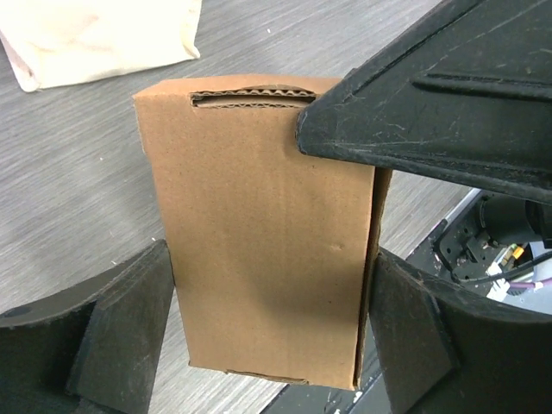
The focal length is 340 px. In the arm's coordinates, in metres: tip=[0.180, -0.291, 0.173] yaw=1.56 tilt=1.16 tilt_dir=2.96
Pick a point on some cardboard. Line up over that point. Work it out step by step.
Cardboard: pixel (271, 224)
Spot straight below the gripper: (269, 250)
Gap right in the picture ≈ -0.009 m
Gap up in the picture ≈ 0.005 m
Picture right, in the arm's axes = (cos(yaw), sin(yaw)) = (cos(1.56), sin(1.56)) = (0.011, 1.000)
Picture up, in the arm's axes = (-sin(yaw), cos(yaw)) = (-1.000, 0.011)
Move = gap right * picture right + gap up * picture up = -0.009 * (0.011, 1.000) + 0.005 * (-1.000, 0.011) = (-0.005, -0.009) m
New position = tip + move = (0.180, -0.291) + (-0.005, -0.009) = (0.175, -0.300) m
Length of the move = sqrt((-0.005)^2 + (-0.009)^2) = 0.010 m
Lined up to begin with (within 0.02 m)? 0.010 < 0.02, so yes
